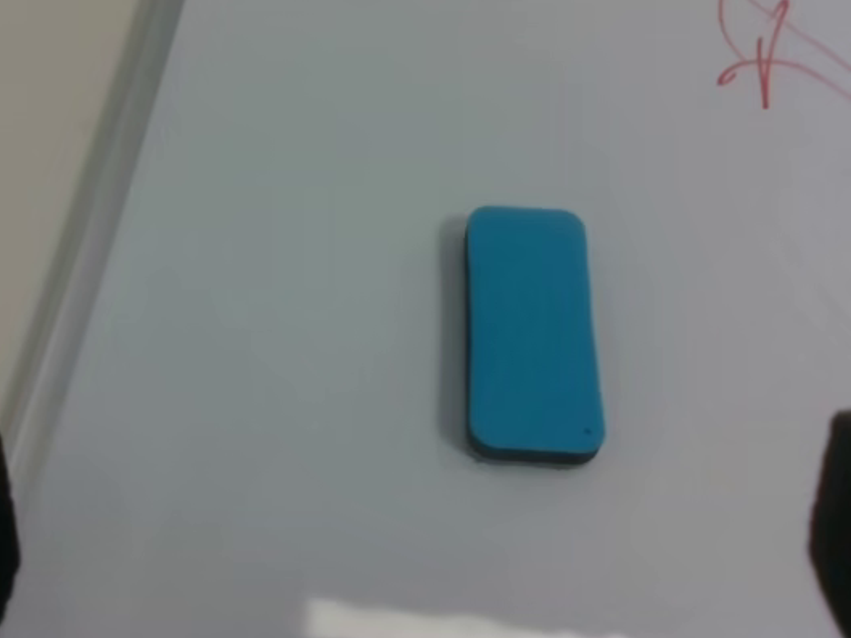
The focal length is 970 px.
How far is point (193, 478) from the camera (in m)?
0.337
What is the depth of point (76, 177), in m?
0.411
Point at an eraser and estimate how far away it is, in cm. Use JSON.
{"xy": [530, 331], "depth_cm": 36.7}
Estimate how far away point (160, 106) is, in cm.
43.5
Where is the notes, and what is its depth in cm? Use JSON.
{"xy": [772, 47], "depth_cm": 47.5}
